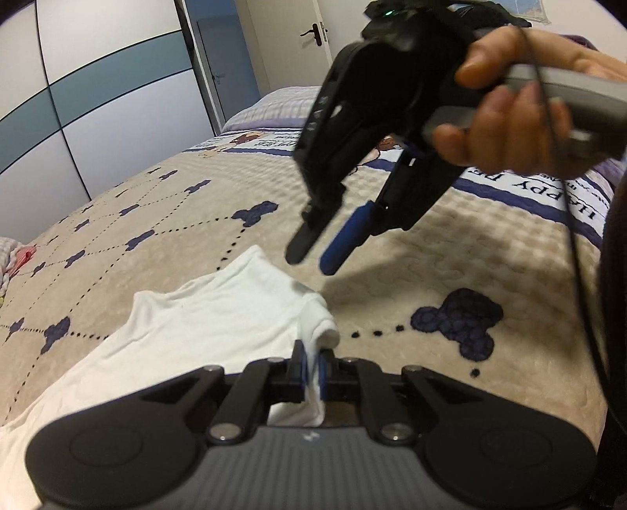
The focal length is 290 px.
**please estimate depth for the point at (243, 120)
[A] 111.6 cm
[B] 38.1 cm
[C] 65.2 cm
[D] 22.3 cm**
A

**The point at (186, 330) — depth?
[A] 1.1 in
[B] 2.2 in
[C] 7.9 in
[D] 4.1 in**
C

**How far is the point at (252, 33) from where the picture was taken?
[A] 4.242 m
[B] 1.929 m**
B

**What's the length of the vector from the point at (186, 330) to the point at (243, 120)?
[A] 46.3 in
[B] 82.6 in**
A

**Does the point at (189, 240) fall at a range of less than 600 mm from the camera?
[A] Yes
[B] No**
A

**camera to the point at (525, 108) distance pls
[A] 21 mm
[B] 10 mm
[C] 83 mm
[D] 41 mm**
C

